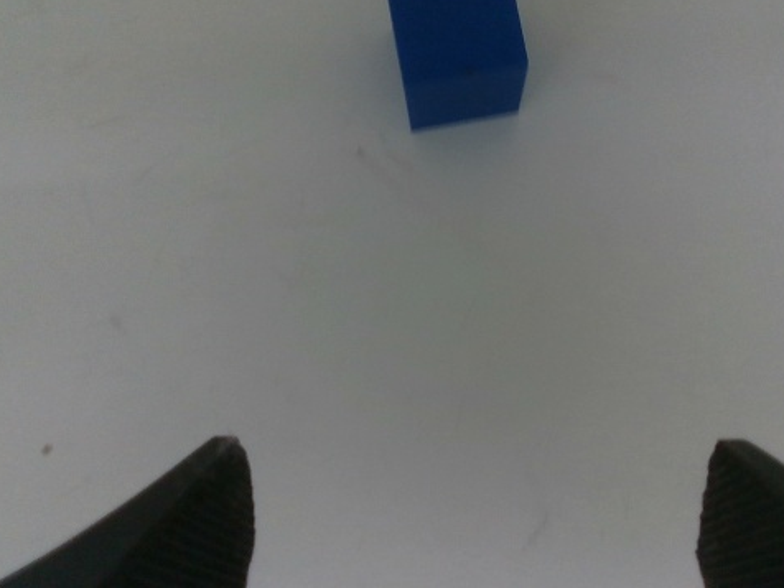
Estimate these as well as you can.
Operator: How far should I advance the hand so its fingertips are level with the blue cube?
Robot: 221 millimeters
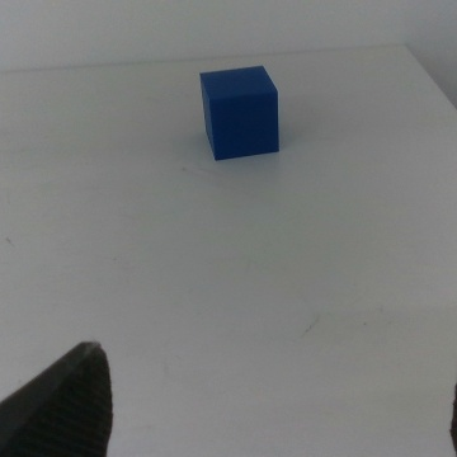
Operator: How far should I advance the hand so its fingertips are level with the blue cube?
Robot: 330 millimeters
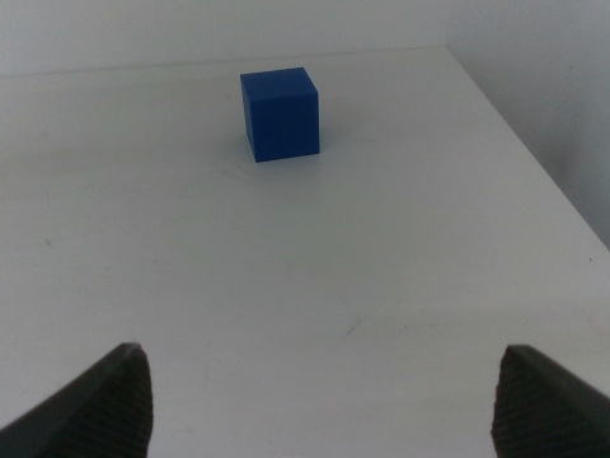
Operator: How far should I advance the hand so its fingertips are level with the blue cube?
Robot: 329 millimeters
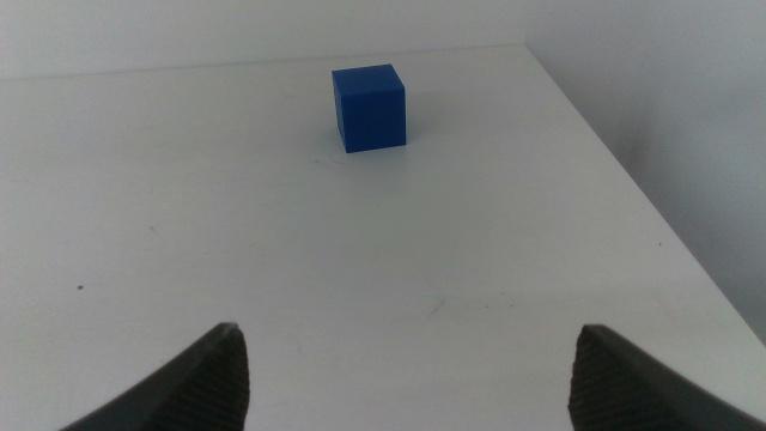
Operator: How far should I advance the hand so its fingertips are level with the blue cube?
Robot: 329 millimeters
